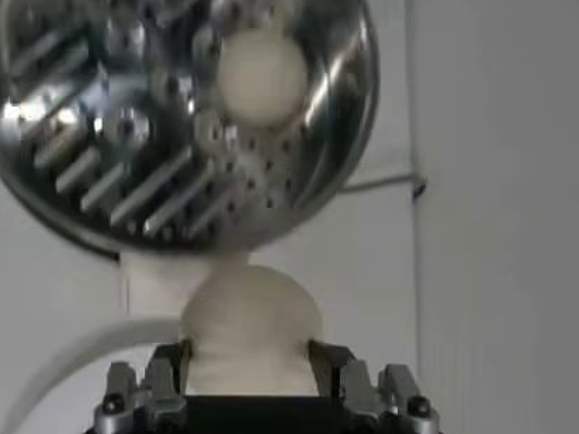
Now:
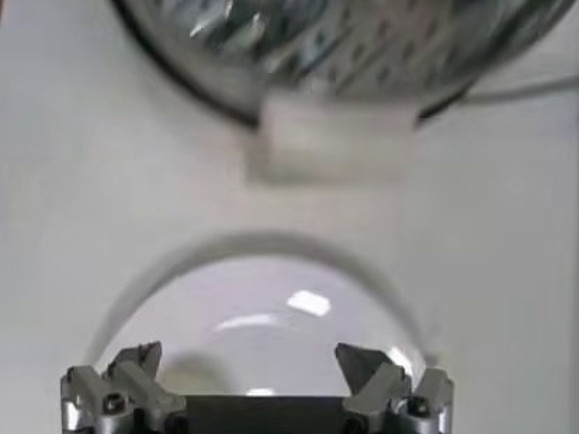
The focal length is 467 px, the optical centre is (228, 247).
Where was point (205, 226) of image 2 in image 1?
[96, 321]
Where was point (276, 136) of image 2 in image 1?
[130, 285]
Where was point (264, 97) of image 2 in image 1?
[121, 249]
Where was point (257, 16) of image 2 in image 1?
[120, 164]
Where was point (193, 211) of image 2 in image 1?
[83, 308]
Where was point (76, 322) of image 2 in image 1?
out of view
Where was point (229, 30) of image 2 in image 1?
[95, 178]
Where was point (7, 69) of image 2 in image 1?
out of view
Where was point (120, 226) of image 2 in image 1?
[14, 328]
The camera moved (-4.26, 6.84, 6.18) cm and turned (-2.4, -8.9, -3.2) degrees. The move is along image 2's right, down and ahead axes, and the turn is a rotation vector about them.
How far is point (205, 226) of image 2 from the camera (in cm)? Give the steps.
In image 1: (96, 321)
Lens distortion: small
With the camera's turn undone = (96, 321) rotated by (2.4, 8.9, 3.2) degrees = (169, 294)
Parallax in y = 294 - 226 = 68 px
Pixels from centre = 294 - 247 = 47 px
Depth = (focal length * move down - pixels from centre * move ahead) / parallax = (467 * 6.84 - 47 * 6.18) / 68 = (3194.28 - 290.46) / 68 = 2903.82 / 68 = 42.7 cm
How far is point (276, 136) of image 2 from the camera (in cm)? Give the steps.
In image 1: (130, 285)
Lens distortion: small
With the camera's turn undone = (130, 285) rotated by (2.4, 8.9, 3.2) degrees = (203, 261)
Parallax in y = 261 - 136 = 125 px
Pixels from centre = 261 - 247 = 14 px
Depth = (focal length * move down - pixels from centre * move ahead) / parallax = (467 * 6.84 - 14 * 6.18) / 125 = (3194.28 - 86.52) / 125 = 3107.76 / 125 = 24.9 cm
